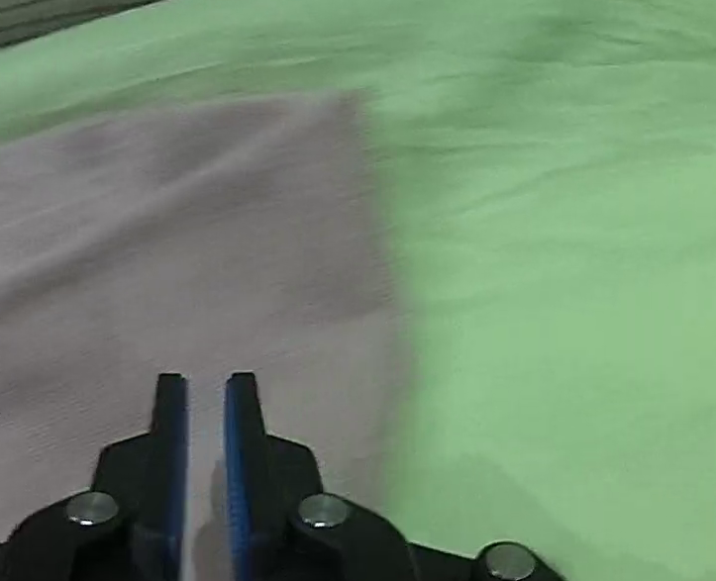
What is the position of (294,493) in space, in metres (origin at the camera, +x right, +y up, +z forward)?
(-0.008, -0.030, 0.088)

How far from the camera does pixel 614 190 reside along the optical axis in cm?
17.2

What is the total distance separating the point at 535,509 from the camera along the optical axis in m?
0.149

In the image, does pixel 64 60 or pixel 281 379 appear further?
pixel 64 60

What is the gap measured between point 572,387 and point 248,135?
12.8 cm

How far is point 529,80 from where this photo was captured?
18.3 cm

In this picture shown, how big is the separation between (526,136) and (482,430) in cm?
8.8

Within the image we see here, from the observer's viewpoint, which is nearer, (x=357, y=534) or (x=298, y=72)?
(x=357, y=534)

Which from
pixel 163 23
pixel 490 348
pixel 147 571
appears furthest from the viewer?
pixel 163 23

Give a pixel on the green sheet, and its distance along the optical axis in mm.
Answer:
(703, 275), 158 mm

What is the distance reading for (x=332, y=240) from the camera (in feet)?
0.600

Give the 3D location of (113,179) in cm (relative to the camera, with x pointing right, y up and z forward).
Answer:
(-8.5, 3.9, 20.0)

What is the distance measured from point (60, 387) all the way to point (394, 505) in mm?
115

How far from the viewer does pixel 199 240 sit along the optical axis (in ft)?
0.622

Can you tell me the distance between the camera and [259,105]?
196mm

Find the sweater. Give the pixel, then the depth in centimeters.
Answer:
(50, 295), 19.4 centimeters

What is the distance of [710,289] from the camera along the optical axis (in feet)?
0.513

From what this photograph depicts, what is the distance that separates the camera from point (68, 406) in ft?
0.597

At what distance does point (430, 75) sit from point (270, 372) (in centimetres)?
10.6
